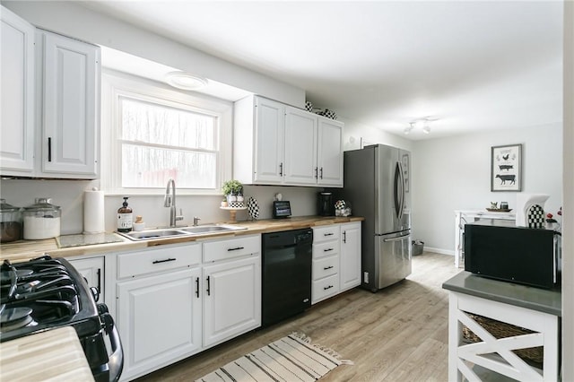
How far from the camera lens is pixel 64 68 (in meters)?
1.71

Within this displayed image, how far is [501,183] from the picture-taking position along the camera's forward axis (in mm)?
4984

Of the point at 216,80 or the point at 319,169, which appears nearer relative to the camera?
the point at 216,80

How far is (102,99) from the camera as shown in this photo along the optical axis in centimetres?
217

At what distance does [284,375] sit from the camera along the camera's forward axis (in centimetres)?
187

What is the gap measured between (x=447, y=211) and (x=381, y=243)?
3027 mm

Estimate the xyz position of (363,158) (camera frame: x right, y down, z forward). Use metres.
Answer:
(1.01, -0.43, 3.61)

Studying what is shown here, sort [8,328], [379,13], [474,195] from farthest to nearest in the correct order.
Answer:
1. [474,195]
2. [379,13]
3. [8,328]

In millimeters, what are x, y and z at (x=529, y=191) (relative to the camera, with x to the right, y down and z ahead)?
(4156, 8, 4688)

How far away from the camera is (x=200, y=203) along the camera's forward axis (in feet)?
8.99

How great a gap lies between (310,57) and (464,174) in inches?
176

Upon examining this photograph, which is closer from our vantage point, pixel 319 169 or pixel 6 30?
pixel 6 30

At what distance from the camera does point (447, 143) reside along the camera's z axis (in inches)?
223

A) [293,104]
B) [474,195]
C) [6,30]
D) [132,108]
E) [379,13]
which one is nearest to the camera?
[6,30]

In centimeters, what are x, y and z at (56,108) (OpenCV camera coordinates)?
(-142, -51, 169)

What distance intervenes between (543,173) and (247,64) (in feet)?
17.0

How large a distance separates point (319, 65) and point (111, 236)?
230 centimetres

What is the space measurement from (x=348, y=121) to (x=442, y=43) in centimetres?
231

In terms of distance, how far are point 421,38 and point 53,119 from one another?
2.65 m

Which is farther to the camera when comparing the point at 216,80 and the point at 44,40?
the point at 216,80

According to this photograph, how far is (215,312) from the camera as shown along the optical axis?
2.10 metres

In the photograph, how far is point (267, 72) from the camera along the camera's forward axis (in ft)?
9.21

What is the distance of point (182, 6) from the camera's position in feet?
5.98
